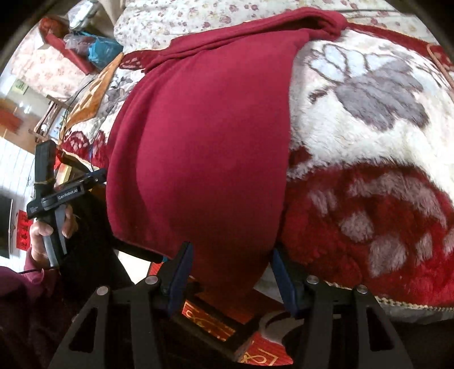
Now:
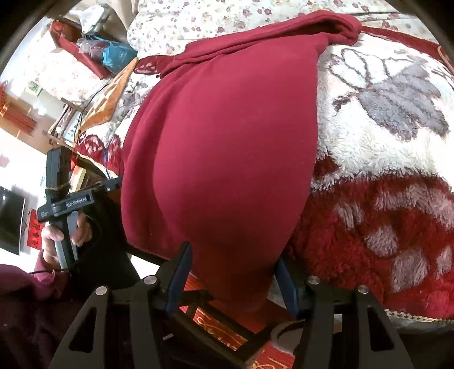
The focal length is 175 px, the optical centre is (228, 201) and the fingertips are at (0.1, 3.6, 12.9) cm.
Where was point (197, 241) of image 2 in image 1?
[184, 233]
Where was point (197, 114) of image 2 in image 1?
[179, 110]
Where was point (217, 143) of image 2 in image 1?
[197, 137]
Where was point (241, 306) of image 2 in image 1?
[231, 299]
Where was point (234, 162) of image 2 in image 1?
[212, 154]
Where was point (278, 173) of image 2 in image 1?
[253, 163]
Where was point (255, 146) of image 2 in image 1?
[232, 138]
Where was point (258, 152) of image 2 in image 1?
[234, 144]
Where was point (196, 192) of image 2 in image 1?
[179, 185]
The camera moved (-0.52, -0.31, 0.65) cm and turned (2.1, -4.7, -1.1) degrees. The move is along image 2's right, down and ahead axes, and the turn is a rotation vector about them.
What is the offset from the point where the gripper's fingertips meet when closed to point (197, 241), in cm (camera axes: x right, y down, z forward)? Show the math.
Same point in image 1: (184, 233)
Lens distortion: small
Without the rotation = (184, 233) rotated by (-2.1, 4.7, 1.1) degrees = (198, 238)
Shift in y = 238 - 241 = -3 px, too small to triangulate
Depth ≈ 14.3 cm
Right of the camera = (x - centre x) × depth / focal length = (197 - 228) × 14.3 / 175 = -2.5 cm
Down from the camera = (y - centre y) × depth / focal length = (241 - 201) × 14.3 / 175 = 3.3 cm
From the fingertips = (right, down, depth) - fingertips = (-2.5, 3.3, 14.3) - (0.1, 3.6, 12.9) = (-2.6, -0.3, 1.4) cm
Would the fingertips close on that exact spot? maybe
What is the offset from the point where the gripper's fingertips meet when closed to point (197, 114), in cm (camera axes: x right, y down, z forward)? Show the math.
Same point in image 1: (179, 110)
Lens distortion: too large to triangulate
Depth ≈ 16.0 cm
Right of the camera ≈ -3.1 cm
Down from the camera ≈ -8.8 cm
From the fingertips = (right, down, depth) - fingertips = (-3.1, -8.8, 16.0) - (0.1, 3.6, 12.9) = (-3.2, -12.4, 3.1) cm
Would the fingertips close on that exact spot? no
